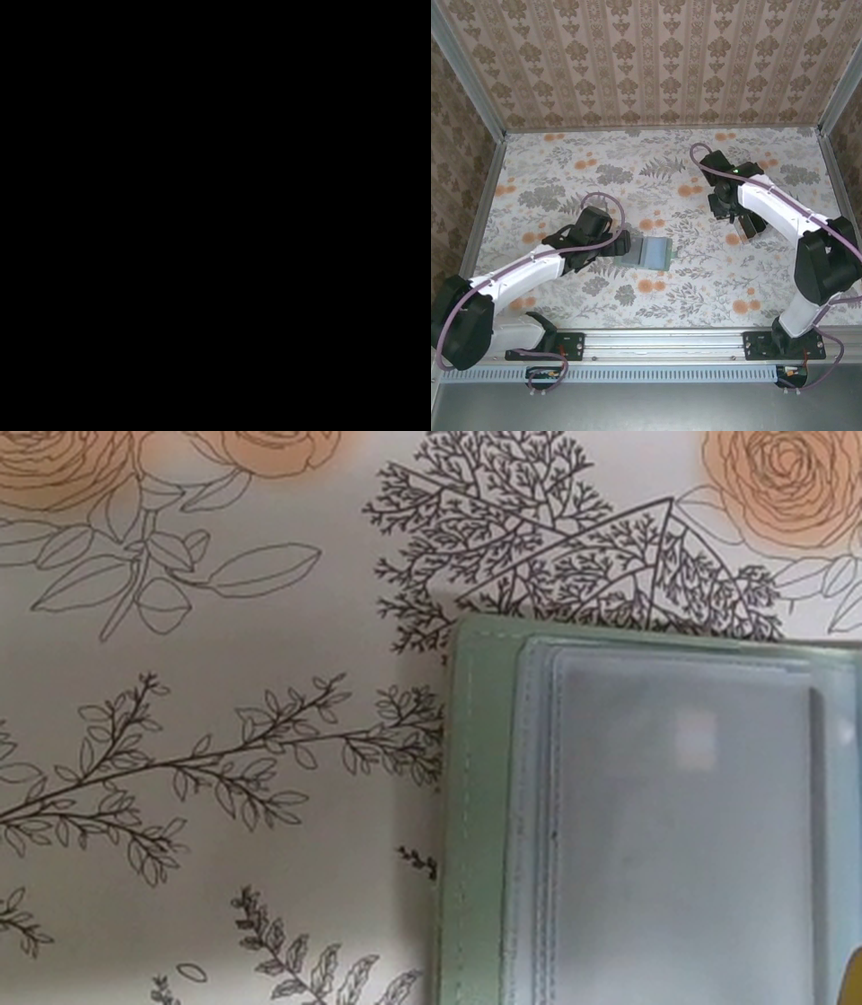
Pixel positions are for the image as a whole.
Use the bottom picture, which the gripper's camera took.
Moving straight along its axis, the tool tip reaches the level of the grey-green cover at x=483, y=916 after 54 millimetres.
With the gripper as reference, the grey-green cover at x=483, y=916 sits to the right.
